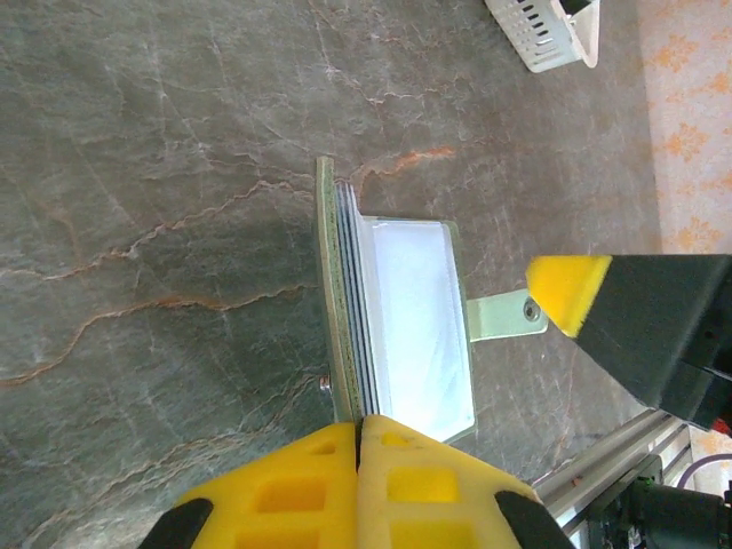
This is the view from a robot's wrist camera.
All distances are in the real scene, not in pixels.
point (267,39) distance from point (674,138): 73 cm
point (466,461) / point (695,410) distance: 13 cm
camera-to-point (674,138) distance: 67 cm
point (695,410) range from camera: 15 cm
